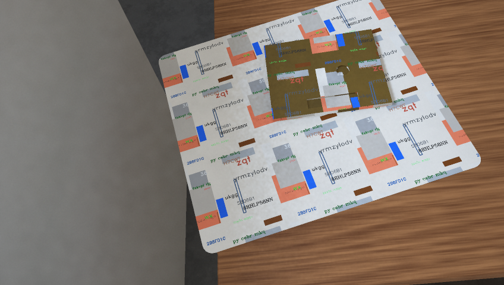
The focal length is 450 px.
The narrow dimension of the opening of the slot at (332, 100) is 2.1 centimetres.
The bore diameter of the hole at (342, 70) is 2.4 centimetres.
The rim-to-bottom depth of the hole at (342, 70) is 0.4 centimetres.
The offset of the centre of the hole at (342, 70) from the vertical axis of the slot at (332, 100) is 7.2 centimetres.
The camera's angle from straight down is 31 deg.
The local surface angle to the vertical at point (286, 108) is 90 deg.
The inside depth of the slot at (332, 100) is 0.3 centimetres.
